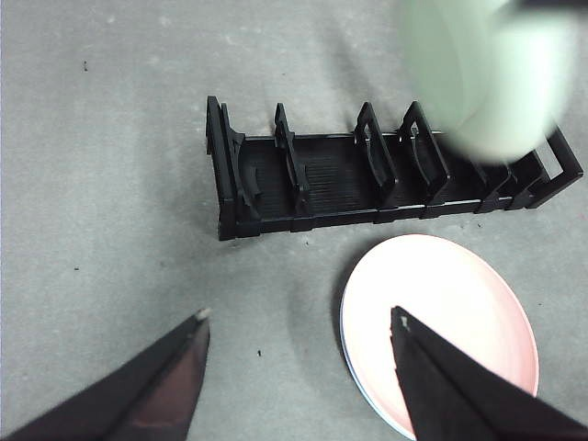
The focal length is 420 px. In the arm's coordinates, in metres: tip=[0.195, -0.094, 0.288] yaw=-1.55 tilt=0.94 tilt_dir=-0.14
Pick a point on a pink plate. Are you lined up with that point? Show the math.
Pink plate: pixel (442, 322)
Going straight down, the gripper lands at: (234, 427)
Offset right in the picture ≈ 0.202 m
Offset up in the picture ≈ 0.100 m
Picture right, in the arm's axes = (cos(yaw), sin(yaw)) = (cos(-1.55), sin(-1.55)) = (0.021, -1.000)
Picture up, in the arm's axes = (-sin(yaw), cos(yaw)) = (1.000, 0.021)
Move = offset right × picture right + offset up × picture up = 0.202 × (0.021, -1.000) + 0.100 × (1.000, 0.021) = (0.104, -0.200) m
Target = tip + move = (0.195, -0.094) + (0.104, -0.200) = (0.299, -0.294) m
Length of the move = √(0.104² + (-0.200)²) = 0.225 m
Lined up (within 0.02 m)? 0.225 ≥ 0.02, so no
